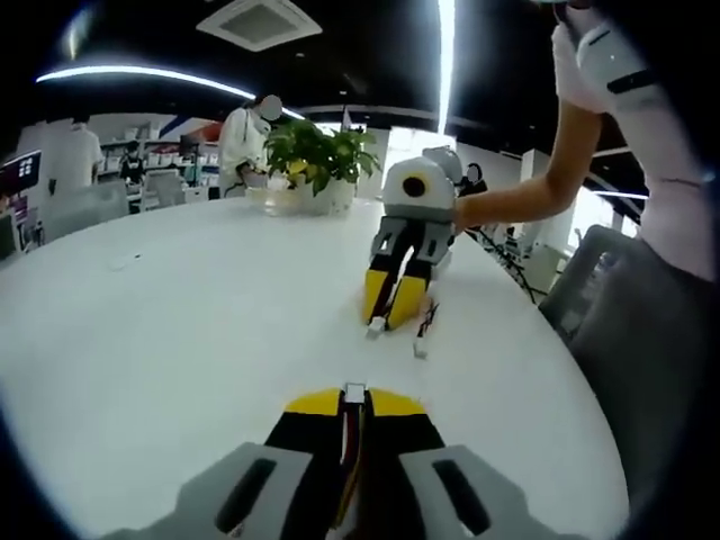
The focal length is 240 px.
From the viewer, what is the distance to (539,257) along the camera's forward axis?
113.66 inches

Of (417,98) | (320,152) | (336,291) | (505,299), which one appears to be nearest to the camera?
(336,291)

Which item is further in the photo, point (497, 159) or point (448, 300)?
point (497, 159)

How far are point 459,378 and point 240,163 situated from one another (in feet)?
4.984

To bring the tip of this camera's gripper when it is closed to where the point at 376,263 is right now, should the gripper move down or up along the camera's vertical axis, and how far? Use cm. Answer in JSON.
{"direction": "up", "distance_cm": 6.5}

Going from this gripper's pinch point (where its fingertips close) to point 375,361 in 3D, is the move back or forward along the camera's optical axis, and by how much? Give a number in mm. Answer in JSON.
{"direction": "forward", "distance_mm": 36}

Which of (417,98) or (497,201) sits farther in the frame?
(417,98)

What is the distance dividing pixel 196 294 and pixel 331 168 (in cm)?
56.8

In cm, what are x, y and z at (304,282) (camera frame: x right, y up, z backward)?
(-6.3, -0.4, -26.6)

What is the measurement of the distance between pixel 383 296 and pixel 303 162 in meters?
0.533

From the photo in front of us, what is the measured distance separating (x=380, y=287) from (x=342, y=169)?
0.565 meters

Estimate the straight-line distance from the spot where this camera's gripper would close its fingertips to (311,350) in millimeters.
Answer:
50

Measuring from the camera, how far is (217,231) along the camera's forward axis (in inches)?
17.13

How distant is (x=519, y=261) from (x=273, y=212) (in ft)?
12.592

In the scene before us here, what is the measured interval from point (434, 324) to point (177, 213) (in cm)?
84.6

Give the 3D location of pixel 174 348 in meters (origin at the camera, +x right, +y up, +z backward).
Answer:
(-0.133, -0.050, -0.127)

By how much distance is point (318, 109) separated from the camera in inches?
171.67

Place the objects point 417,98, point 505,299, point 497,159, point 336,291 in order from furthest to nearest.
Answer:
point 497,159 → point 417,98 → point 505,299 → point 336,291

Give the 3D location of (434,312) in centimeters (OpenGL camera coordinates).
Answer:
(7.9, -3.5, -24.0)

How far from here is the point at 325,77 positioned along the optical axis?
3.028 meters

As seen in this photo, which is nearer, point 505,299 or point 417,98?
point 505,299

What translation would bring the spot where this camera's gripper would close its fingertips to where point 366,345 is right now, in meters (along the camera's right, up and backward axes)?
(0.007, -0.001, -0.053)

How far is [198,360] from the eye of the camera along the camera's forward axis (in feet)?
0.410

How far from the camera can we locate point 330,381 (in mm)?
137

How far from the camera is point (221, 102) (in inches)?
138.49

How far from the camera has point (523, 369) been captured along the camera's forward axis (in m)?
0.160

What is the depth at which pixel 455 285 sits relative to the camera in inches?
13.02
